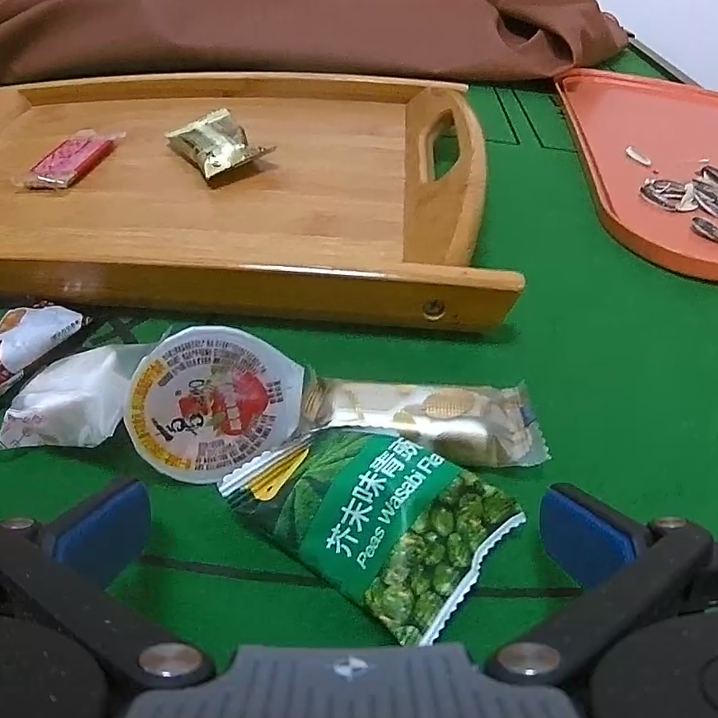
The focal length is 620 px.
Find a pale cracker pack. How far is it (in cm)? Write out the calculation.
Position in the image: (442, 416)
Endpoints: (308, 419), (538, 428)
Size in pixels = sqrt((538 - 308)**2 + (428 - 419)**2) = 230 px
Actual size ~ 7.2 cm
Distance from the camera = focal length * actual size / size in pixels = 620 * 7.2 / 230 = 19.4 cm
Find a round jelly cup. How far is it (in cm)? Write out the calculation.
Position in the image: (216, 404)
Endpoints: (133, 441), (287, 357)
Size in pixels = sqrt((287 - 133)**2 + (441 - 357)**2) = 175 px
Actual size ~ 5.1 cm
Distance from the camera = focal length * actual size / size in pixels = 620 * 5.1 / 175 = 18.1 cm
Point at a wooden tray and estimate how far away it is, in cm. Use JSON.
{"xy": [146, 284], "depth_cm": 22.6}
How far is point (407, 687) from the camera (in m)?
0.05
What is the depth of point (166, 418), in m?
0.17
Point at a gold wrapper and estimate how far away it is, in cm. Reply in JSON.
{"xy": [216, 146], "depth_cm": 31.8}
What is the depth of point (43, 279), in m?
0.23
